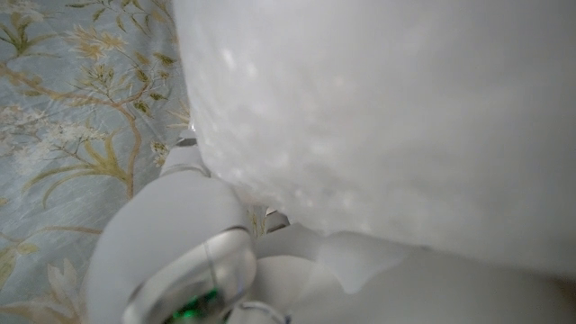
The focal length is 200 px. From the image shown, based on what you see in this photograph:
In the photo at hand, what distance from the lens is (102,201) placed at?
1.095 ft

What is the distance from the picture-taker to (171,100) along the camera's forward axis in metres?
0.494

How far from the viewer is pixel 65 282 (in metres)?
0.275

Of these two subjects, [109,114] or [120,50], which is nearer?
[109,114]

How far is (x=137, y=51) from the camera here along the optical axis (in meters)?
0.495

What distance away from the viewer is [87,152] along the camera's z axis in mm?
353

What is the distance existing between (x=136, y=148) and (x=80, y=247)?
17.8cm

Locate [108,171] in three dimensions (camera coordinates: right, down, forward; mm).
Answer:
(-311, 6, 356)

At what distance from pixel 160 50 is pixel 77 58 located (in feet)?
0.571

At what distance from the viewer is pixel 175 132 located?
465 millimetres

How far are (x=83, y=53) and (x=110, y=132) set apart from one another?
0.196 m

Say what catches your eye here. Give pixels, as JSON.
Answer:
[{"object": "roll", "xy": [387, 117]}]

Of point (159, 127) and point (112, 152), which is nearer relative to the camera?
point (112, 152)

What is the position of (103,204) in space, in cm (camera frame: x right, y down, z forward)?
(-30.0, 5.7, 33.2)

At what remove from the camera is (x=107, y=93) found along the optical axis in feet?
1.364

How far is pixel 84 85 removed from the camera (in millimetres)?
402

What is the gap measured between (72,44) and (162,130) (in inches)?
9.67
